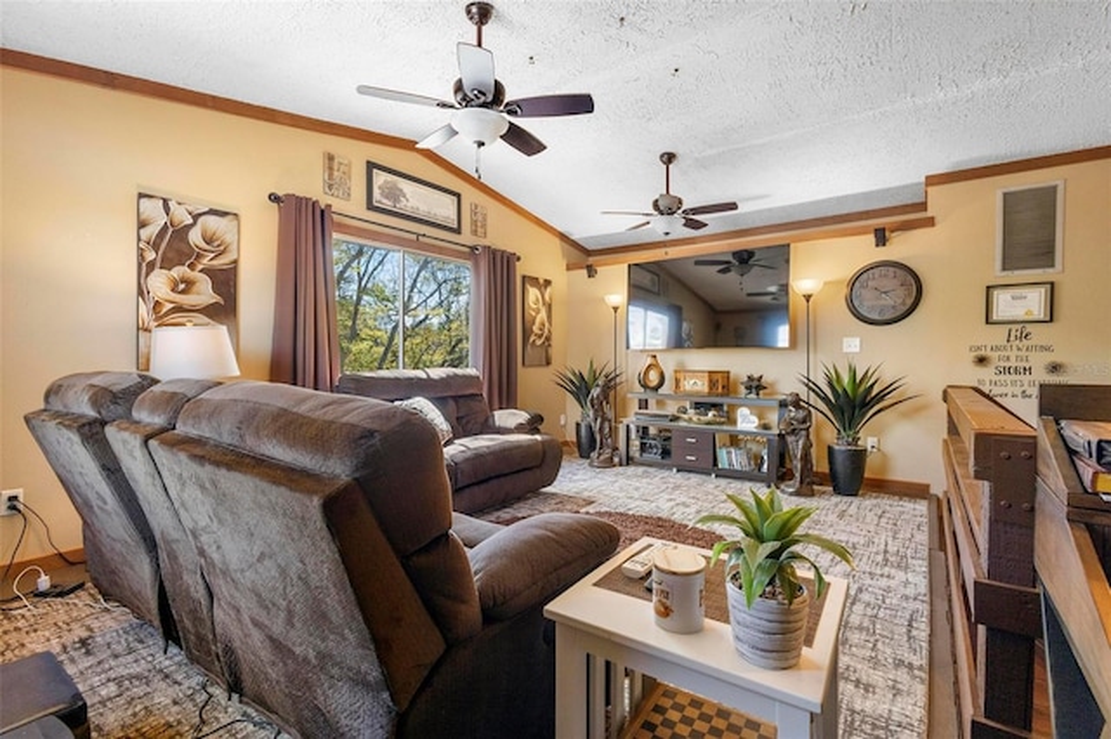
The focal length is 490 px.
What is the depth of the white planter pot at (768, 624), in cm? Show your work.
Opposite edges: (726, 579), (796, 666)
True span ≈ 20.5 cm
Apparent span = √((796 - 726)² + (666 - 579)²) = 112 px
Depth = focal length · true span / apparent span = 490 · 20.5 / 112 = 89.7 cm
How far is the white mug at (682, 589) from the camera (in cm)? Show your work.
Opposite edges: (679, 546), (676, 634)
True span ≈ 18.4 cm
Apparent span = √((679 - 676)² + (634 - 546)²) = 88 px
Depth = focal length · true span / apparent span = 490 · 18.4 / 88 = 102.5 cm
